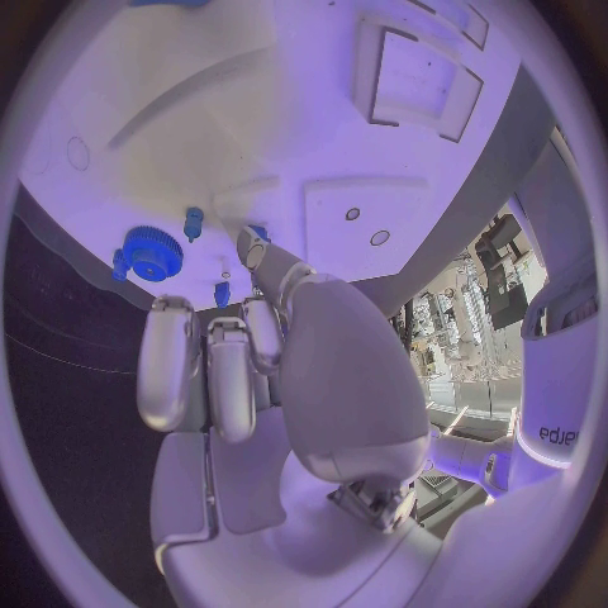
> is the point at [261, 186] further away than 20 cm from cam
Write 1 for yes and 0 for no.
0
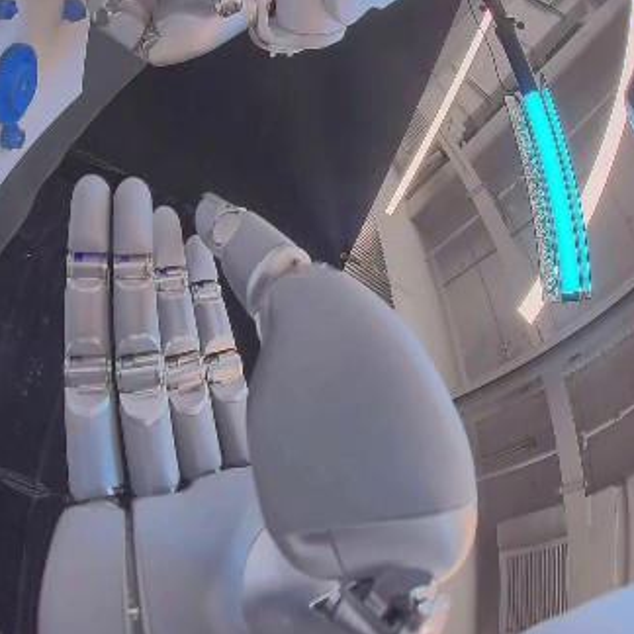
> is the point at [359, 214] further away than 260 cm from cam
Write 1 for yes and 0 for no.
0
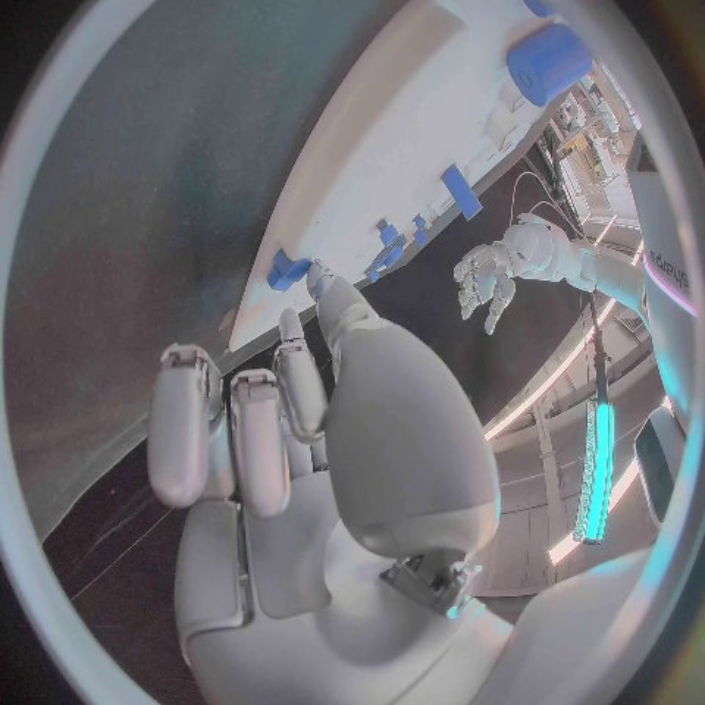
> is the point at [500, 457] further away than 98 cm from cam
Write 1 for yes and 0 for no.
1
